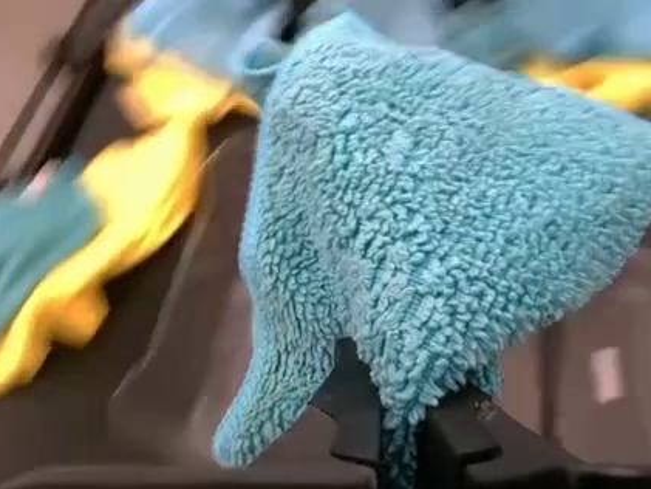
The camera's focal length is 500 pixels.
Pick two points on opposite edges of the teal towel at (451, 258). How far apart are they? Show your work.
Actual span ≈ 7.8 cm
Opposite edges: (243, 234), (611, 278)
Span in the image = √((611 − 243)² + (278 − 234)²) = 371 px
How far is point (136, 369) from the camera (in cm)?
47.2
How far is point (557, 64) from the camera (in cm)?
45.5
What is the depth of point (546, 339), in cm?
42.3
